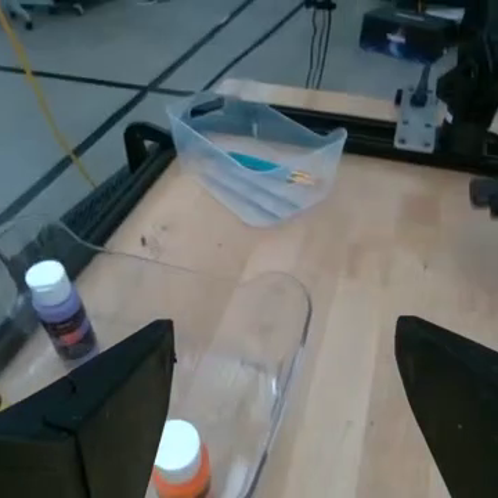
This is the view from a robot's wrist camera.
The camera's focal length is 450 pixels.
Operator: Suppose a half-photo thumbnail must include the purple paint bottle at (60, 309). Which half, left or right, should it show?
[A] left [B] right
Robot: [A]
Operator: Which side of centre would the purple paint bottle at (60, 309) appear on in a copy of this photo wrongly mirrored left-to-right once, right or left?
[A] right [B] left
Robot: [A]
